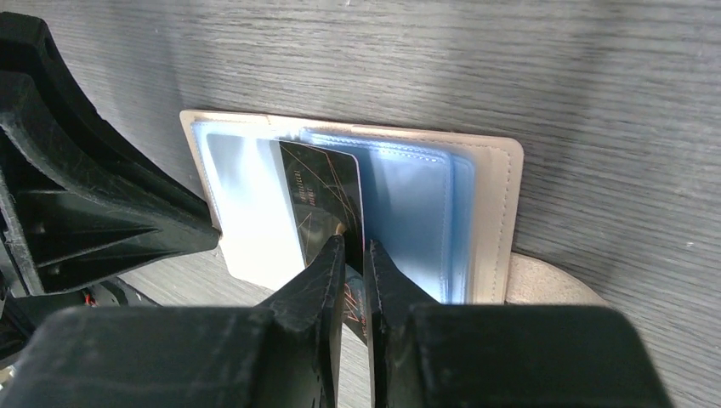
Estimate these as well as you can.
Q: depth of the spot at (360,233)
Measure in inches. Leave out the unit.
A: 5.9
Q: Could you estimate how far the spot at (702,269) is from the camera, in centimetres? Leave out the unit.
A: 9.9
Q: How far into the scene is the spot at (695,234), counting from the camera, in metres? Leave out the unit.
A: 0.096
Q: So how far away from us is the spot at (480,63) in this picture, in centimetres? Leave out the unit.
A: 10.4
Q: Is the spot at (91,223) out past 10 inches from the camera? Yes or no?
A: No
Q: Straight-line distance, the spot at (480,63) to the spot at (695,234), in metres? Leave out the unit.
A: 0.073
